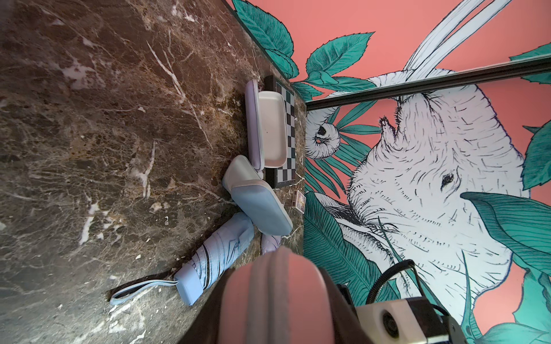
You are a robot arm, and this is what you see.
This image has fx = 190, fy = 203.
How far are the lilac sleeve located at (270,130) and the point at (459,212) from each other? Round it. Reply in plain English.

My estimate is 66 cm.

The light blue umbrella located at (221,253) further away than the lilac umbrella located at (271,242)?

no

Compute the norm of the vector from the light blue umbrella located at (221,253) to the lilac umbrella located at (271,242). Round it. Reply in plain English.

I get 19 cm.

Estimate the distance that separates the point at (183,215) and the point at (406,111). Round it. Reply in plain English.

I get 83 cm.

How far does the lilac sleeve located at (270,130) lie from the point of view of this shot? Round it. Reply in plain English.

I'd say 50 cm.

Is it the point at (253,218) or the point at (275,264) that's closer to the camera? Reply in plain English.

The point at (275,264), by the look of it.

Say how far the point at (275,264) is from the point at (253,218). Round it. Reply in plain English.

Estimated: 32 cm.

